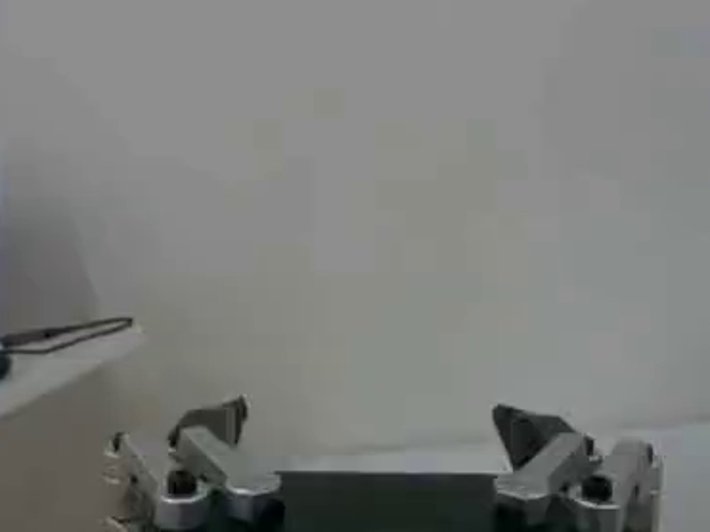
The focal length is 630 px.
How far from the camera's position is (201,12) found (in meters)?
0.75

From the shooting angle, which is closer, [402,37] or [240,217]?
[402,37]

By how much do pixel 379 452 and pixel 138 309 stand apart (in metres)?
0.36

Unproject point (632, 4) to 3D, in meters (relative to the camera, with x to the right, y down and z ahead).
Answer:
(0.285, -0.268, 0.648)

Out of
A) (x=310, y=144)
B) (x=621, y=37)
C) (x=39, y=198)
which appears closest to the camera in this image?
(x=621, y=37)

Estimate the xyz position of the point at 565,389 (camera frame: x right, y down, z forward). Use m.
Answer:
(0.237, 0.139, 0.718)

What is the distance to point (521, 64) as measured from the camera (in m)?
0.68

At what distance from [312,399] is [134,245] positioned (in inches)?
11.76

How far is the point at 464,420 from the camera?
747 mm

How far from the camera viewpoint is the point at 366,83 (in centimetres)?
71.7

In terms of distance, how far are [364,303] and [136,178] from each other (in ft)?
1.08

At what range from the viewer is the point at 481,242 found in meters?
0.71

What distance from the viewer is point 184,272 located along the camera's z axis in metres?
0.79

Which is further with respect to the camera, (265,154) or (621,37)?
(265,154)

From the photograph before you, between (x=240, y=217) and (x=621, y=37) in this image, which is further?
(x=240, y=217)

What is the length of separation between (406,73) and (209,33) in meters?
0.24

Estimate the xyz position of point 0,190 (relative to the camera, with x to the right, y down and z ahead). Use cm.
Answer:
(-47.4, -10.1, 82.9)

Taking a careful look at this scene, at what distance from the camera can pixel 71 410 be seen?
0.85 m

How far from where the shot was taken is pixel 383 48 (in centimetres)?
70.8

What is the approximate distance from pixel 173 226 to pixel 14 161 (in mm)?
242

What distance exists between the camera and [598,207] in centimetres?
68.3

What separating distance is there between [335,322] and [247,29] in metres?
0.36

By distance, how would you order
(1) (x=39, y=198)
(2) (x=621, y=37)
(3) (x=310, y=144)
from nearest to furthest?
(2) (x=621, y=37) < (3) (x=310, y=144) < (1) (x=39, y=198)
